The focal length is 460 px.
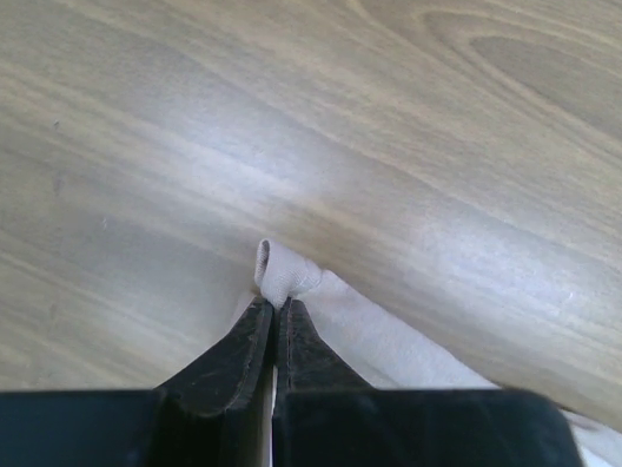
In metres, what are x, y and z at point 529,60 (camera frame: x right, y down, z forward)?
(0.096, -0.076, 0.209)

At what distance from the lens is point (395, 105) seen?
0.206 meters

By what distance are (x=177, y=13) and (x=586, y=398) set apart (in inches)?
9.95

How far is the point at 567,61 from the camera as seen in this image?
21.0 centimetres

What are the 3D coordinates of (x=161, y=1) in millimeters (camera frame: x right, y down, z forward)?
(-64, -99, 201)

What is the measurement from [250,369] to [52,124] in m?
0.168

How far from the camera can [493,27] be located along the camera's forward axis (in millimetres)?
208

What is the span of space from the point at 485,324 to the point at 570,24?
0.138 meters

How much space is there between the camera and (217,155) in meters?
0.203

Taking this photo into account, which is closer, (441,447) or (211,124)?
(441,447)

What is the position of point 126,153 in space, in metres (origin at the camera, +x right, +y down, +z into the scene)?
(-0.081, -0.035, 0.201)

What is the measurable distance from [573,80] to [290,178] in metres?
0.133

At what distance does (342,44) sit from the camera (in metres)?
0.205

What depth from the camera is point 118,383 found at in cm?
20.3

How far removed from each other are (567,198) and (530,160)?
24 mm

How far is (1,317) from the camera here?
200 millimetres

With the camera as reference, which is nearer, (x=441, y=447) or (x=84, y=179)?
(x=441, y=447)

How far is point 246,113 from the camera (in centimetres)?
20.3

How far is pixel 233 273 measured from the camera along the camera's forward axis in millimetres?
204

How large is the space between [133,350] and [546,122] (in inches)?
8.32
